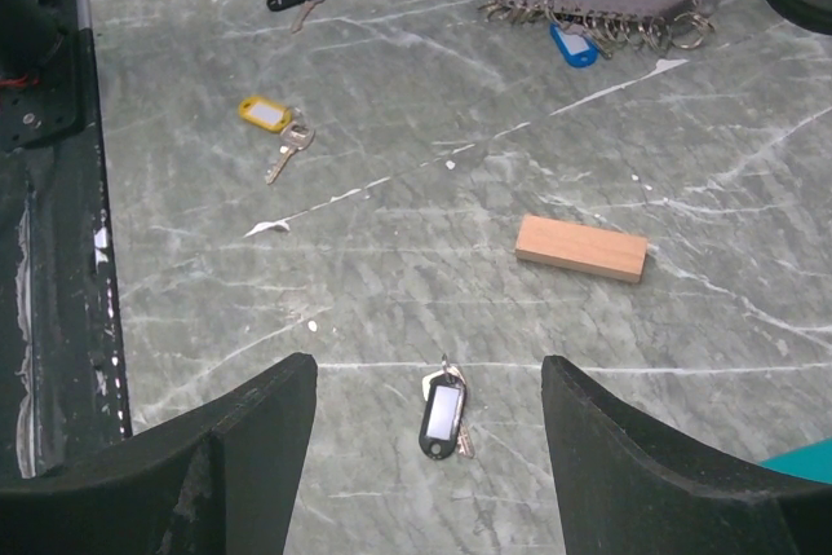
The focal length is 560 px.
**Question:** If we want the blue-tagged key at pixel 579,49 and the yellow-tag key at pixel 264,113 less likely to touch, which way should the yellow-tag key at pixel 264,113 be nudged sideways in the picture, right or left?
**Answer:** left

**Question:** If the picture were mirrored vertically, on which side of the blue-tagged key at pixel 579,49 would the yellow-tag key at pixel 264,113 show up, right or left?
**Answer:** left

